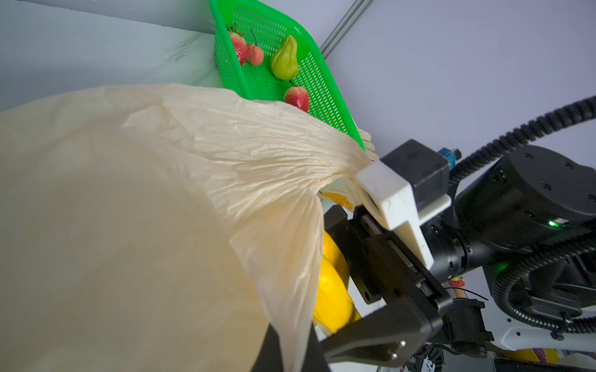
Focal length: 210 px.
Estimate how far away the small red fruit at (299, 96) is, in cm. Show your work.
Actual size ~ 5.6 cm
Opposite edges: (286, 90), (309, 102)
Apparent size = sqrt((309 - 286)**2 + (102 - 90)**2) = 26 px
Distance = focal length * actual size / apparent size = 210 * 5.6 / 26 = 45.2 cm
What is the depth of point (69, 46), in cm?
28.3
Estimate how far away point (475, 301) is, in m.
0.399
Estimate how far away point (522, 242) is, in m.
0.157
